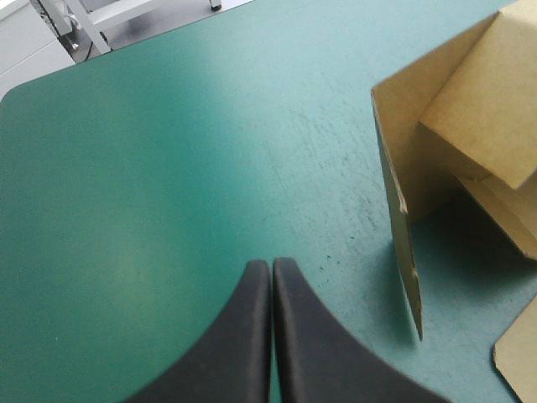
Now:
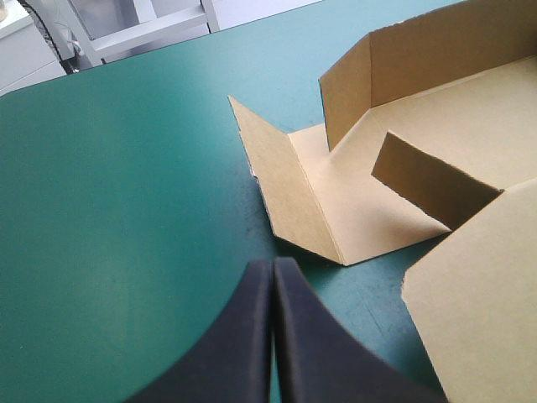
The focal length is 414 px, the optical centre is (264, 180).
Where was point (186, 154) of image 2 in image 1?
[198, 145]
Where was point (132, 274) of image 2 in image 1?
[154, 268]
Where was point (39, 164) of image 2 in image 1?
[53, 159]
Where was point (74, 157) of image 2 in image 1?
[87, 151]
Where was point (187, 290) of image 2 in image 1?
[208, 283]
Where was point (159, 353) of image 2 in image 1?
[186, 345]
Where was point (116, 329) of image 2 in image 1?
[143, 323]
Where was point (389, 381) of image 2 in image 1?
on the gripper
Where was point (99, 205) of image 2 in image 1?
[116, 200]
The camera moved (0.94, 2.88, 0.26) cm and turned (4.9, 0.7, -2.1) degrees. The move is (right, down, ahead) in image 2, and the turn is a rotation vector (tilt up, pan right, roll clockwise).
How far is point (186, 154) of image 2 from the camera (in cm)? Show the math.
In image 1: (198, 145)
Lens distortion: small
Without the rotation = (198, 145) rotated by (-4.9, -0.7, 2.1) degrees = (194, 178)
Parallax in y = 178 - 154 = 24 px
Pixels from centre = 178 - 180 = -2 px
Depth = (focal length · move down - pixels from centre · move ahead) / parallax = (414 · 2.88 - (-2) · 0.26) / 24 = (1192.32 - (-0.52)) / 24 = 1192.84 / 24 = 49.7 cm
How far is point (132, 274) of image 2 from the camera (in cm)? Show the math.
In image 1: (154, 268)
Lens distortion: small
Without the rotation = (154, 268) rotated by (-4.9, -0.7, 2.1) degrees = (142, 302)
Parallax in y = 302 - 274 = 28 px
Pixels from centre = 302 - 180 = 122 px
Depth = (focal length · move down - pixels from centre · move ahead) / parallax = (414 · 2.88 - 122 · 0.26) / 28 = (1192.32 - 31.72) / 28 = 1160.6 / 28 = 41.4 cm
